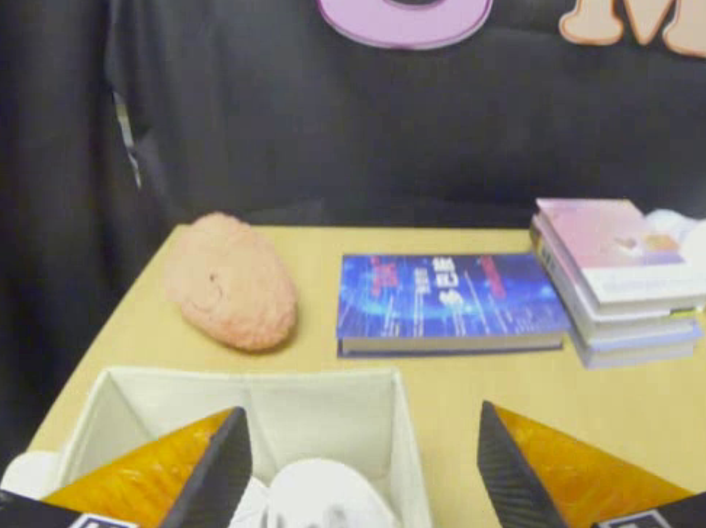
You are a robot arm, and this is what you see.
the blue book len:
25.3 cm
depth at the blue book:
52.2 cm
